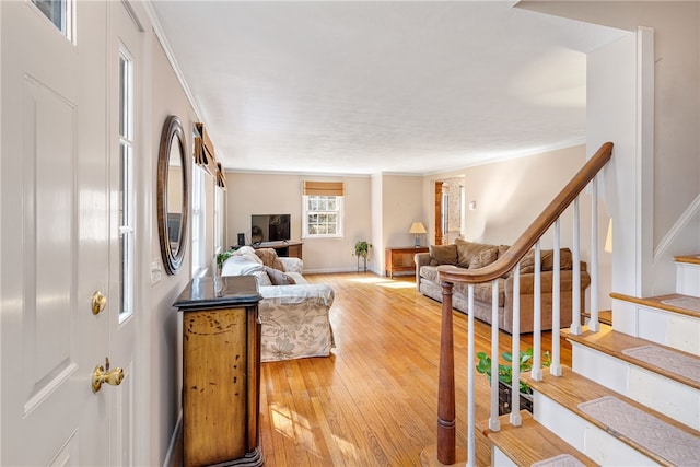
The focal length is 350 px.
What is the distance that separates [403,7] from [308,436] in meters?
2.42

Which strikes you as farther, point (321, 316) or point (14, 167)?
point (321, 316)

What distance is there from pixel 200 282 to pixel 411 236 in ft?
20.5

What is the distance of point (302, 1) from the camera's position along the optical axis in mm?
1532

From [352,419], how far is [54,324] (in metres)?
2.00

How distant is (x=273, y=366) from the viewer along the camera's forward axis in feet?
10.4

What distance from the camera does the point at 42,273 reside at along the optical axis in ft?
2.39

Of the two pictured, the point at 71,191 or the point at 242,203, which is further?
the point at 242,203

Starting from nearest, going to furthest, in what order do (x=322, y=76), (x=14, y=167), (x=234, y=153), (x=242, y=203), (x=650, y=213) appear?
(x=14, y=167), (x=650, y=213), (x=322, y=76), (x=234, y=153), (x=242, y=203)

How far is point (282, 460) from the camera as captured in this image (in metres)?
1.94

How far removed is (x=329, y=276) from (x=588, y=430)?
21.6 ft

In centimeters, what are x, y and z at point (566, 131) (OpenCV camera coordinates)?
(247, -116, 394)

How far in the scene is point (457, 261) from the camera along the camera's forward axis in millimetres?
6109

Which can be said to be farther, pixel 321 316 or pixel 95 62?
pixel 321 316

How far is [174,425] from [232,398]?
1.85ft

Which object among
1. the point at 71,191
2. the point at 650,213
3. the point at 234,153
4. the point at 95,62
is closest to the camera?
the point at 71,191

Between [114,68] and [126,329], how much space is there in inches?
36.9

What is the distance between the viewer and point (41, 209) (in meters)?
0.72

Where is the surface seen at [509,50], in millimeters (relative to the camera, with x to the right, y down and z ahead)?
(921, -1057, 1997)

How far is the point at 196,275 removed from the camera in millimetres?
3291

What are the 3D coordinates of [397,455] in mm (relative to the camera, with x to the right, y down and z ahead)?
(272, 1268, 1971)

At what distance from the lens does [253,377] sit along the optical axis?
1.88 m

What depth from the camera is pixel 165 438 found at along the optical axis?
186 cm
